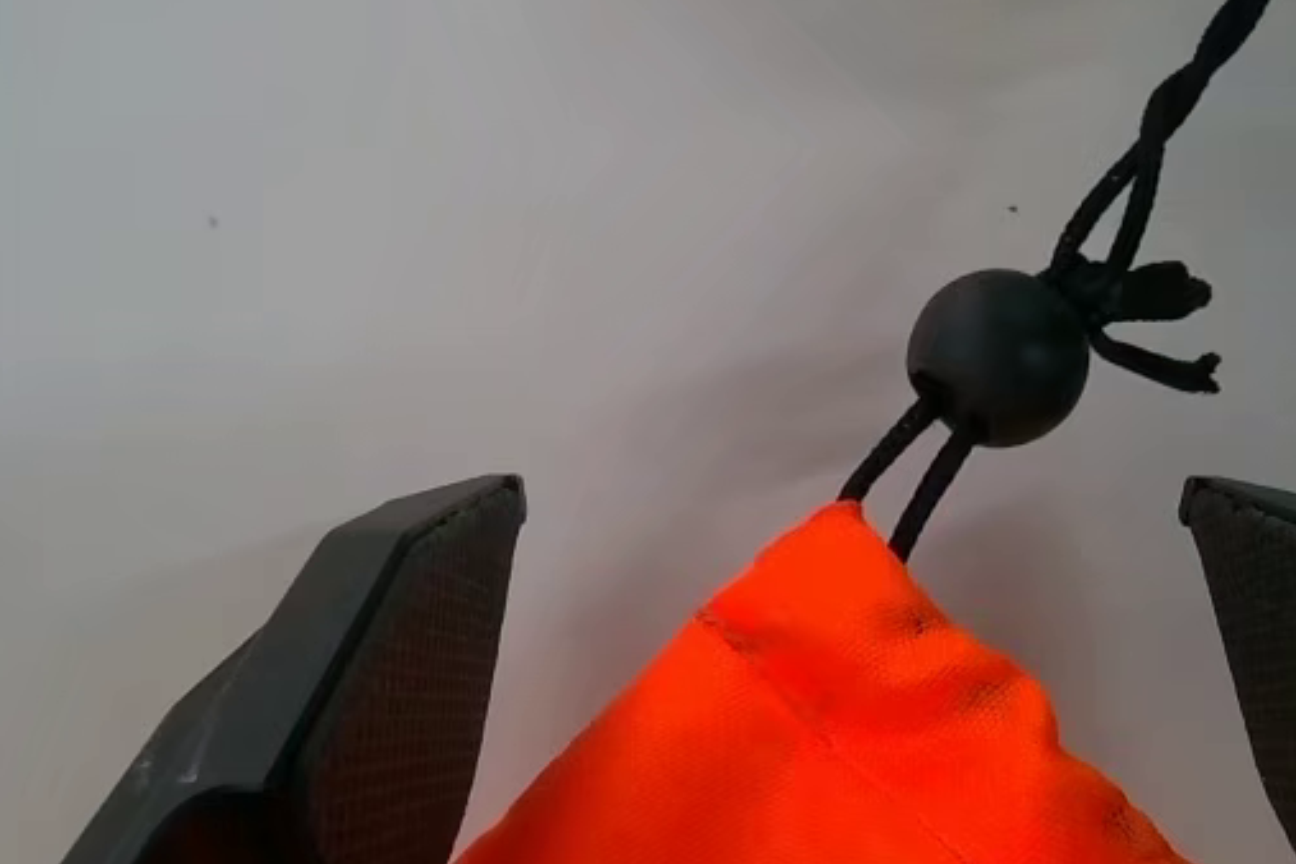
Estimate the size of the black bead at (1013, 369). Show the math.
Physical span ≈ 1.8 cm
Edges: (938, 293), (1062, 418)
Span in the image = √((1062 − 938)² + (418 − 293)²) = 176 px
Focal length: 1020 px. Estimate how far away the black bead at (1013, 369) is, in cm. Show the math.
Distance from the camera = focal length × physical span / span in the image = 1020 × 1.8 / 176 = 10.4 cm
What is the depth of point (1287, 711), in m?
0.087
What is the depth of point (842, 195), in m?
0.136
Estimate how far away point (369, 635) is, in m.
0.067
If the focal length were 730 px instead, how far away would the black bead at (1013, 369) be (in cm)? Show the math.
Distance from the camera = focal length × physical span / span in the image = 730 × 1.8 / 176 = 7.5 cm
